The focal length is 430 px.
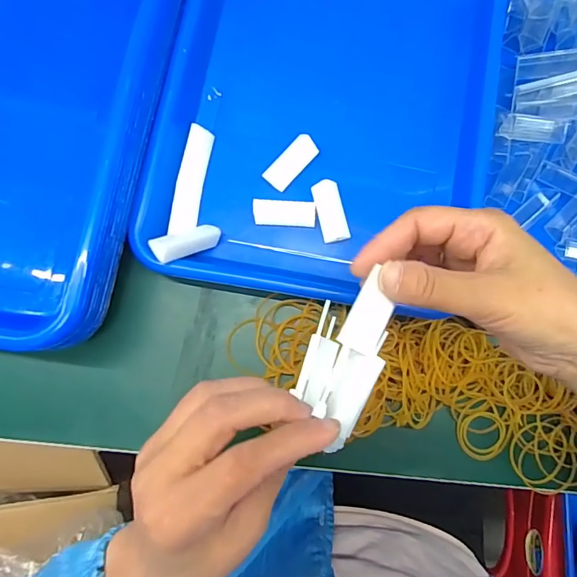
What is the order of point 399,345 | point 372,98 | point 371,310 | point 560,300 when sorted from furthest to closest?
point 372,98, point 399,345, point 371,310, point 560,300

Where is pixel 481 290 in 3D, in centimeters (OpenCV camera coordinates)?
(9.3, 0.1, 19.4)

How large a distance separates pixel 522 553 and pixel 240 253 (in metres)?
0.62

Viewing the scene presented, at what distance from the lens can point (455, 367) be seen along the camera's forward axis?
308mm

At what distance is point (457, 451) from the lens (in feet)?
1.03

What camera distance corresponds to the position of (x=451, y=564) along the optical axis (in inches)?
15.78

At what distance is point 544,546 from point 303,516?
0.40m

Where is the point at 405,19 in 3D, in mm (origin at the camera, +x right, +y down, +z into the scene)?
(106, -239, 374)

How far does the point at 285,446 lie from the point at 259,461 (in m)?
0.01

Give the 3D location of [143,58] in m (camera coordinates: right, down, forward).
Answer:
(-0.092, -0.154, 0.313)

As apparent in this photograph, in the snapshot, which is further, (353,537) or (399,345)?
(353,537)

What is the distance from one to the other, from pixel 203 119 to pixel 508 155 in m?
0.25

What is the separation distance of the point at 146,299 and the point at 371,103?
0.25m

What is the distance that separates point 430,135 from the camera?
0.36 metres

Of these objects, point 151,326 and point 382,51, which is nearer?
point 151,326

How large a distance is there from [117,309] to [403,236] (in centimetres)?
22.3

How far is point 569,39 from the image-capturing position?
0.34 meters

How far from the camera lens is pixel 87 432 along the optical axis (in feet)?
1.09

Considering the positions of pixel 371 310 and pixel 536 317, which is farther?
pixel 371 310

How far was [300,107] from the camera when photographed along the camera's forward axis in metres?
0.38

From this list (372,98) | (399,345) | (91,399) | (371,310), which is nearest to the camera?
(371,310)

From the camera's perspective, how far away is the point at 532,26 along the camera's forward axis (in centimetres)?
34.9

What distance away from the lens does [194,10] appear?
346 millimetres
